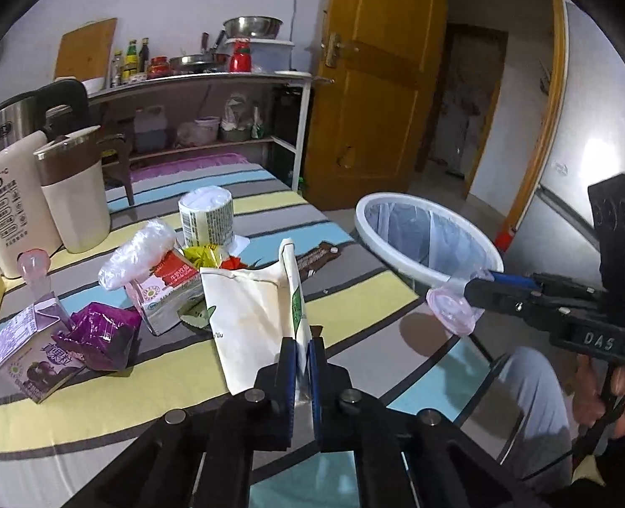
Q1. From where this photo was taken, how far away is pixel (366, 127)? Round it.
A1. It's about 127 centimetres away.

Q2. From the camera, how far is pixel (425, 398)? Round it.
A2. Approximately 15 centimetres.

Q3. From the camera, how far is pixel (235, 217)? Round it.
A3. I'd say 31 centimetres.

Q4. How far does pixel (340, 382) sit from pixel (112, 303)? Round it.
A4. It comes to 21 centimetres.

